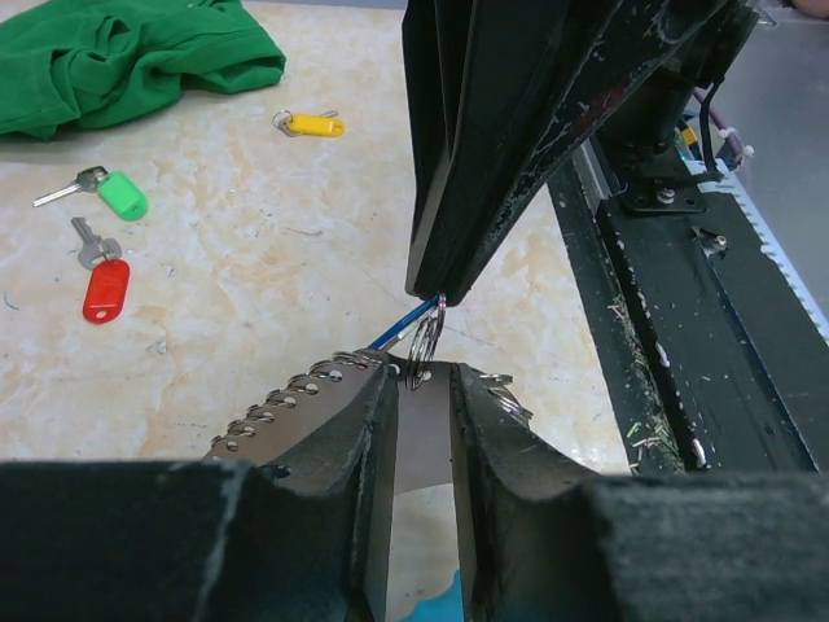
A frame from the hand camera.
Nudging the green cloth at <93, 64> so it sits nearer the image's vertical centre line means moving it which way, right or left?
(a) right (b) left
a

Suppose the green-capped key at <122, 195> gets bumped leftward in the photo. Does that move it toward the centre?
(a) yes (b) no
b

